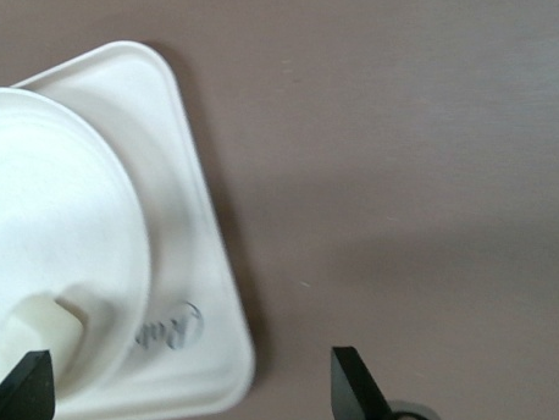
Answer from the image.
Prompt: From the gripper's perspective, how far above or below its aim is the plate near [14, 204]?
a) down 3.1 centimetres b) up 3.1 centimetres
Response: b)

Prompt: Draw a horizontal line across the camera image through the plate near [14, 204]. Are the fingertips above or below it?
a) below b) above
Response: a)

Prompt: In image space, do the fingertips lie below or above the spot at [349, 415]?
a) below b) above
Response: b)

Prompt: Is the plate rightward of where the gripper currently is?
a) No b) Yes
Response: a)

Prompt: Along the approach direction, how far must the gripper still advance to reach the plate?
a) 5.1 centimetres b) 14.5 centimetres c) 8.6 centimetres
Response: b)

